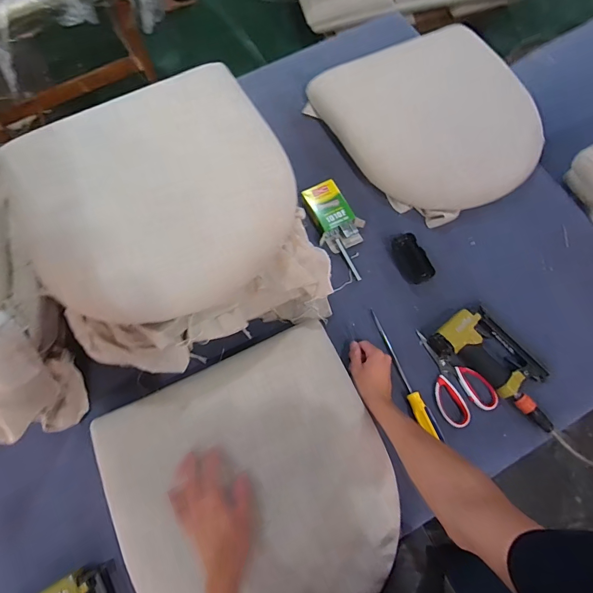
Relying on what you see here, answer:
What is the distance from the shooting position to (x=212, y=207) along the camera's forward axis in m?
0.602

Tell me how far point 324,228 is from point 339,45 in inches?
23.45

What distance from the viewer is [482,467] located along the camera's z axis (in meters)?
0.660

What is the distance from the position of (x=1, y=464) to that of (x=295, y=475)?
55.0cm

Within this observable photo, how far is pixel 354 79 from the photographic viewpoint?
79.2cm

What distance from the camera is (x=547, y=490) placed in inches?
51.69

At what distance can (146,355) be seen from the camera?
62.5 centimetres

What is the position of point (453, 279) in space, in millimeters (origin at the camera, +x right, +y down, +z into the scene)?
(324, -34, 793)

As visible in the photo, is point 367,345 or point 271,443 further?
point 367,345

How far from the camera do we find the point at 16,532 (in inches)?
26.69

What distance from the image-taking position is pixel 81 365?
73.9 cm

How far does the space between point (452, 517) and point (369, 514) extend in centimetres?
20.9

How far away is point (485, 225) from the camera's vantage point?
0.831 metres

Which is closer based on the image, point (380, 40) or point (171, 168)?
point (171, 168)

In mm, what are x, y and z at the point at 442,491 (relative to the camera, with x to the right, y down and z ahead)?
(168, 225, 442)

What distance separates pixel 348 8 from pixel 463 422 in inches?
75.02

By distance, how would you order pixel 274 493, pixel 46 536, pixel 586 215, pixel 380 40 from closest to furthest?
pixel 274 493 < pixel 46 536 < pixel 586 215 < pixel 380 40

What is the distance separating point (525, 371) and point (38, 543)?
929mm

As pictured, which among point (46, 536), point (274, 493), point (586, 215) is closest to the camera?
point (274, 493)

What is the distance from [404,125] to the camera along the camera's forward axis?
75.4 centimetres

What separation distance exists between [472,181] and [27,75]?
2.296m

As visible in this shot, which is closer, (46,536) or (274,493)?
(274,493)

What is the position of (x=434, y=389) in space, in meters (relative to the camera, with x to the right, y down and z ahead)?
(0.258, 0.174, 0.719)
